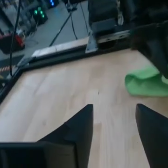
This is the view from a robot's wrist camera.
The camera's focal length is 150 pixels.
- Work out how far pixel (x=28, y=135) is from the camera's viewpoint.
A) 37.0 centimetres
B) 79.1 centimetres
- A)
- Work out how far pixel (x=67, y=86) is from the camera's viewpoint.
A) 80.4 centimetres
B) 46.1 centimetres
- B)
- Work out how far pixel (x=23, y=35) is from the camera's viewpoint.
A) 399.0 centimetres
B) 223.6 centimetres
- A)
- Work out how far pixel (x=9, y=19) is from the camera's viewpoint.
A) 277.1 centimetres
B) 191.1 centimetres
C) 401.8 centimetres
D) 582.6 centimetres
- C)
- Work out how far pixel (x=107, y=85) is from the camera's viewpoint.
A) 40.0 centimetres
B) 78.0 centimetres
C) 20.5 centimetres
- A)
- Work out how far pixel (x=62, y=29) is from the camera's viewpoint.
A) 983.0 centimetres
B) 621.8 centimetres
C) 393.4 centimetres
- C)
